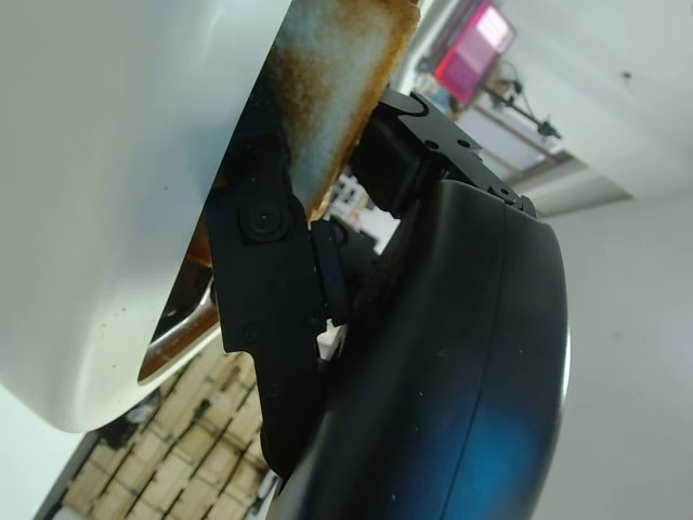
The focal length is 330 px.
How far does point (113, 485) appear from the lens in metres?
2.532

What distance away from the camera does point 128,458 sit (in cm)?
259.0

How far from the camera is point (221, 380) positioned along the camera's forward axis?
279.2cm

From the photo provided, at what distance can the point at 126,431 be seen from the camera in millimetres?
2634

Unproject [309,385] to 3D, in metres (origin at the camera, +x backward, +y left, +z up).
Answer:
(-0.070, 0.006, -0.028)

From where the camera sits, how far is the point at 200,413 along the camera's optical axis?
270.7cm

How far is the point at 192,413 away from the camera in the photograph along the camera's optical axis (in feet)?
8.863

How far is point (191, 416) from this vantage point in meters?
2.693

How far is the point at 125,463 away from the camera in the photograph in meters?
2.579

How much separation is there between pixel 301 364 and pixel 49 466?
0.671 meters

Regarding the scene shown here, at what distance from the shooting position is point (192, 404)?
8.925 ft

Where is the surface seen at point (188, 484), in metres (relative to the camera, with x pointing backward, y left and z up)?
(-2.544, 1.169, -1.802)

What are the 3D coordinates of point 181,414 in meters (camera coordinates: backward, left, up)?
(-2.693, 1.292, -1.313)
